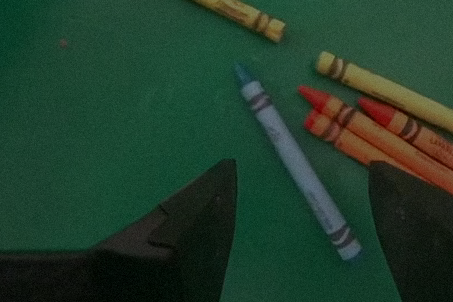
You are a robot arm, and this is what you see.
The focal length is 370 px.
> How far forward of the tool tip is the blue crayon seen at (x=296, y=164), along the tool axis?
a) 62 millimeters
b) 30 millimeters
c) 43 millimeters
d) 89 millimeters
b
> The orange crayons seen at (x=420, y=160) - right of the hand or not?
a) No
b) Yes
b
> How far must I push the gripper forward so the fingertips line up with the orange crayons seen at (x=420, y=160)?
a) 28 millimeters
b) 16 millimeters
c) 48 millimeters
a
